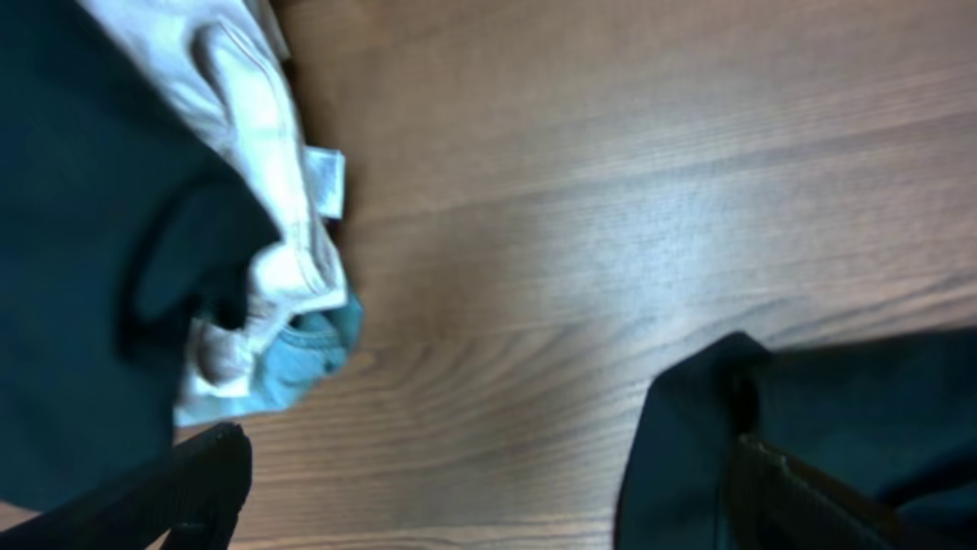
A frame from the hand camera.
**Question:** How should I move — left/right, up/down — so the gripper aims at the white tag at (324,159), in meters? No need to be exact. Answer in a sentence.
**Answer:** Slide 0.09 meters to the left and 0.01 meters up.

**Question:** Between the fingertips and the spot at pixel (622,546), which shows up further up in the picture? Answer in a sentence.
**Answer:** In the picture, the fingertips appear further up.

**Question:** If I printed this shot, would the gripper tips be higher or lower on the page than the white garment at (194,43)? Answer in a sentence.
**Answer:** In the shot, the gripper tips appear lower than the white garment at (194,43).

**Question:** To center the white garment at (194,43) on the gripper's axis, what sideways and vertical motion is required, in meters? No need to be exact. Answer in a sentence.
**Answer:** It needs 0.15 meters to the left and 0.07 meters up.

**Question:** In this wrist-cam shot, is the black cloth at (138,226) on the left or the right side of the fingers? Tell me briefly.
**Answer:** Left, no doubt.

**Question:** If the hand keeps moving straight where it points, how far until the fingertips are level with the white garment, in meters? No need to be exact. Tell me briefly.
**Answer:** Roughly 0.20 meters.

